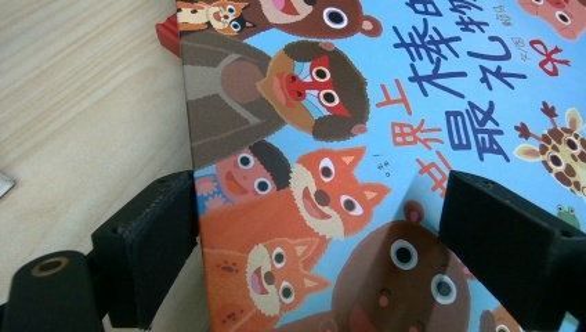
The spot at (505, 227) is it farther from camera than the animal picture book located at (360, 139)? No.
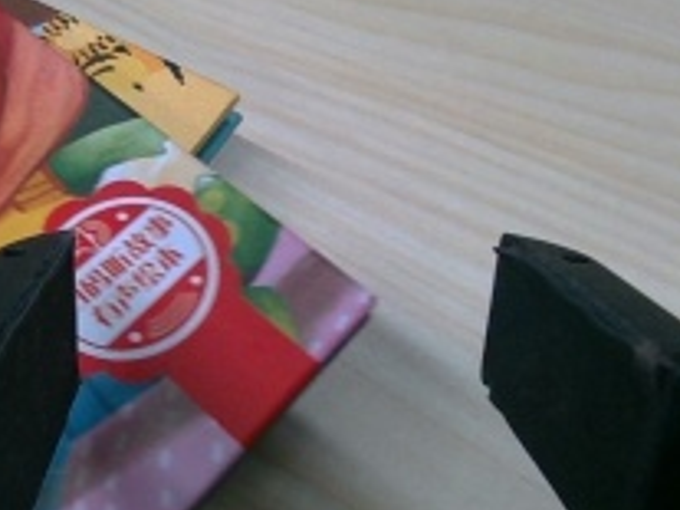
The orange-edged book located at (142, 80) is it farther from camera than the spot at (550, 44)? No.
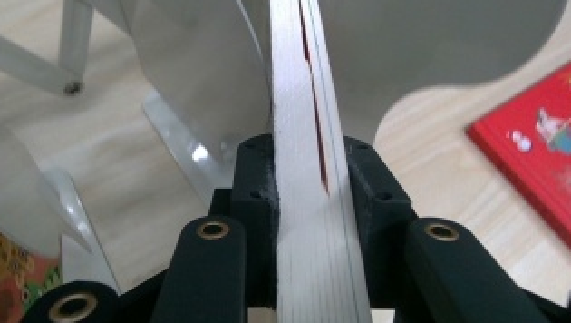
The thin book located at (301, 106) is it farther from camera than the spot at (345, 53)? No.
